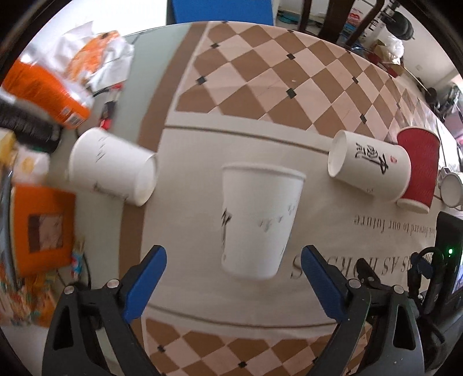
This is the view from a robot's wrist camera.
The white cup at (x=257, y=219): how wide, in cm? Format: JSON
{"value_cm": 5.8}
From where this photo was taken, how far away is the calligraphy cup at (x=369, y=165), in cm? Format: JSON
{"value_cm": 13.6}
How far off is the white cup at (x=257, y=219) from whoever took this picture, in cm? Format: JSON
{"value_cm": 12.7}
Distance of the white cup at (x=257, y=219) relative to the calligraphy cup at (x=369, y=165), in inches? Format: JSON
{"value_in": 5.0}
